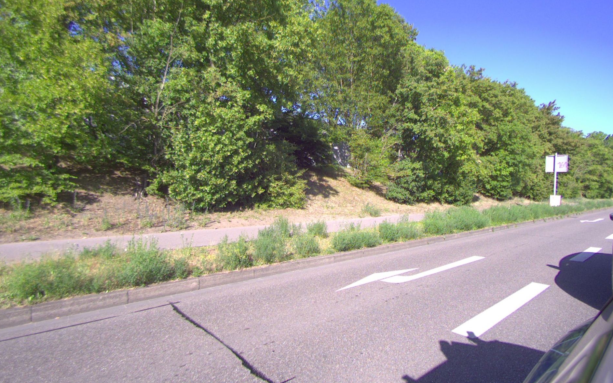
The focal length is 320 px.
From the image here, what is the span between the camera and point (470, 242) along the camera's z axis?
31.6 ft

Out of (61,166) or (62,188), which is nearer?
(62,188)

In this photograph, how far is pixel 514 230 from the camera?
13.1 metres

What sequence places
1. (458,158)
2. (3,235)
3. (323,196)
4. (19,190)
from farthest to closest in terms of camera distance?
(458,158), (323,196), (19,190), (3,235)

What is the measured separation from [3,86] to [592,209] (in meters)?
37.4

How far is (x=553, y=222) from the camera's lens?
17017mm

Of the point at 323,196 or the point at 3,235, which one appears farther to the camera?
the point at 323,196

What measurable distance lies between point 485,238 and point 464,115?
32.1 feet

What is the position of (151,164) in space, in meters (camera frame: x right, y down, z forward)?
(-5.13, -0.85, 10.59)

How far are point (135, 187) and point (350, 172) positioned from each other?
13.6 meters

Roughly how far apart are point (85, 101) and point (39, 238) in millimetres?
4184

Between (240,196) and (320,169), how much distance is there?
8.70 meters

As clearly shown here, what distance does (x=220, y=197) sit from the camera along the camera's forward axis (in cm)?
1052

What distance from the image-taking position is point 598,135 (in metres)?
69.4

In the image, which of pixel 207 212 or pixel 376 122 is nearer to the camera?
pixel 207 212

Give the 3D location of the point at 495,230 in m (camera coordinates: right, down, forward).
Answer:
(7.43, 1.49, 12.86)

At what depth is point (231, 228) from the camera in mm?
9442

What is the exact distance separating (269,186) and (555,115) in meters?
40.2

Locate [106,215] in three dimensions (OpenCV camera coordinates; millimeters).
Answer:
(-5471, 635, 8755)

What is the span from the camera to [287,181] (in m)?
13.2

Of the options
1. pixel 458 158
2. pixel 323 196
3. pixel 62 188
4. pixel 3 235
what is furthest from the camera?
pixel 458 158

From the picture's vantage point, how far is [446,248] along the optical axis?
877 cm

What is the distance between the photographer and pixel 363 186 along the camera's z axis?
18.7 meters
